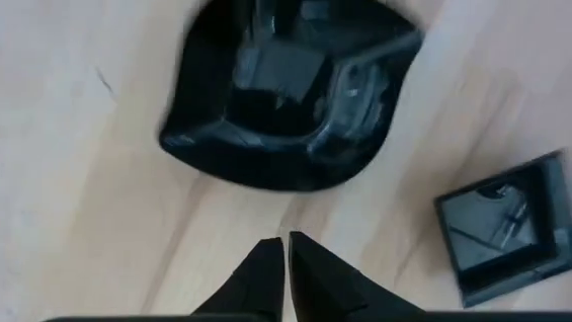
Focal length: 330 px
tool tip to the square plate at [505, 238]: 4 inches
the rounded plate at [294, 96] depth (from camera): 5 inches
